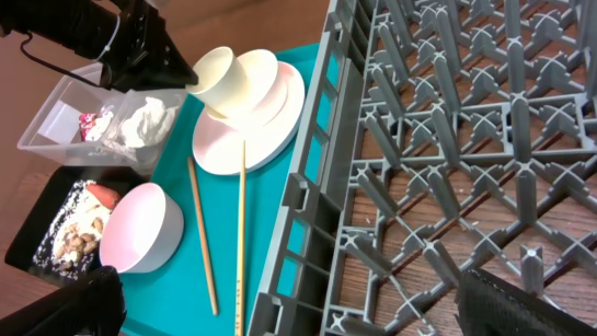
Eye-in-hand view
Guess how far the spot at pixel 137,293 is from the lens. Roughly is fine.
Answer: 45 cm
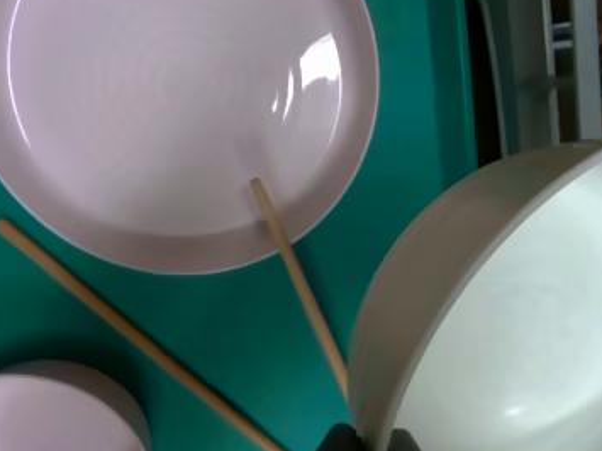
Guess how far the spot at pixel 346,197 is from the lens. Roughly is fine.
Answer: 30 cm
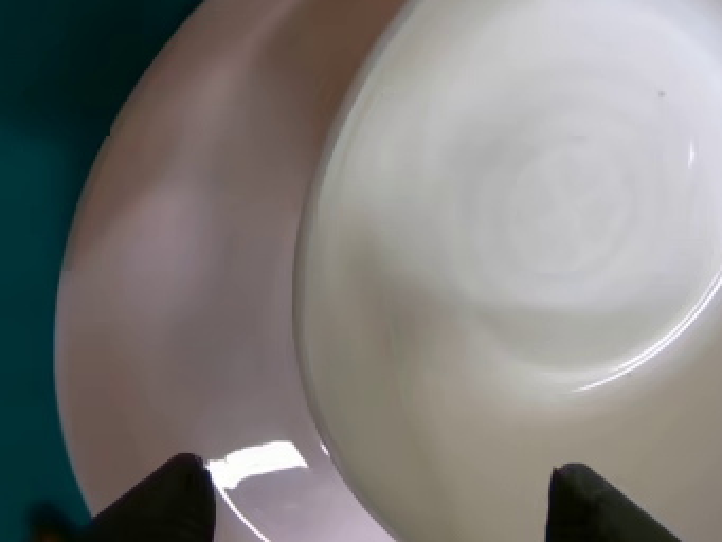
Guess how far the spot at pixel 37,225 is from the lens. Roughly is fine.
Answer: 13 cm
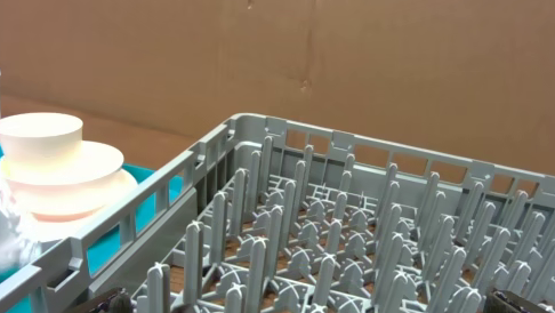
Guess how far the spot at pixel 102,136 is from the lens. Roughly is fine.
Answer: 65 cm
